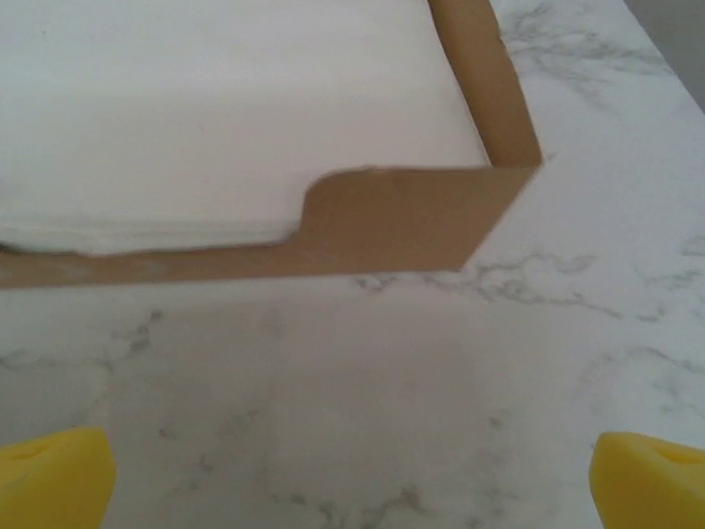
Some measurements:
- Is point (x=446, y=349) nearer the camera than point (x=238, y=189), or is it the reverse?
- Point (x=238, y=189).
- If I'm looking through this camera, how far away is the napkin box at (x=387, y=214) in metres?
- 0.138 metres.
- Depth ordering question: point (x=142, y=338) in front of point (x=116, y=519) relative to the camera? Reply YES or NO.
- NO.
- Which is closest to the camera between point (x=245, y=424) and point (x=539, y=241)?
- Point (x=245, y=424).
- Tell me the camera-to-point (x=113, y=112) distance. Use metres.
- 0.129 metres.
